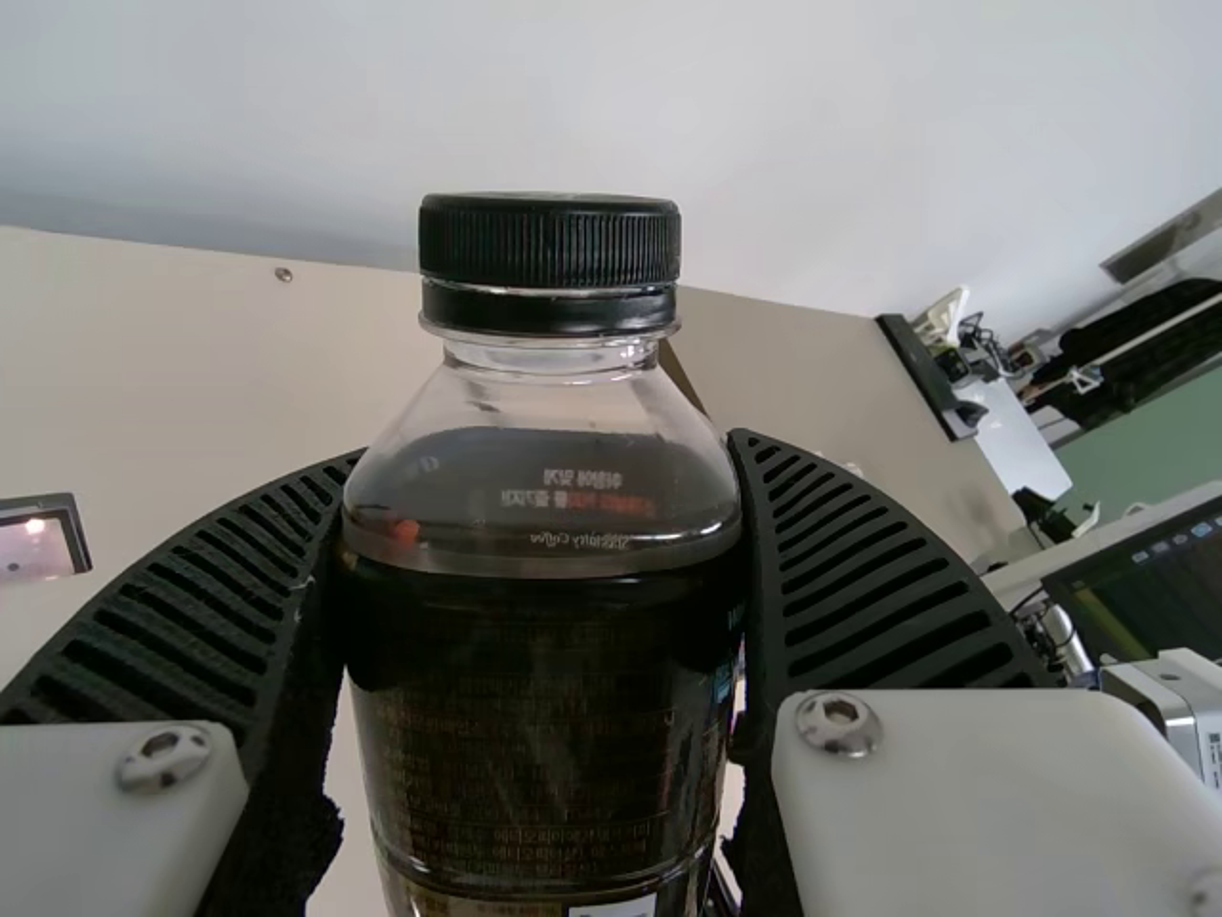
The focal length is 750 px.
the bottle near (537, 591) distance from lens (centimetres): 9.0
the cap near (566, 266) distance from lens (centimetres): 9.6
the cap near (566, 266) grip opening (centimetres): 1.8
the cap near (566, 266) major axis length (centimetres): 3.6
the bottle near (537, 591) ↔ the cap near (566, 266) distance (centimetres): 4.1
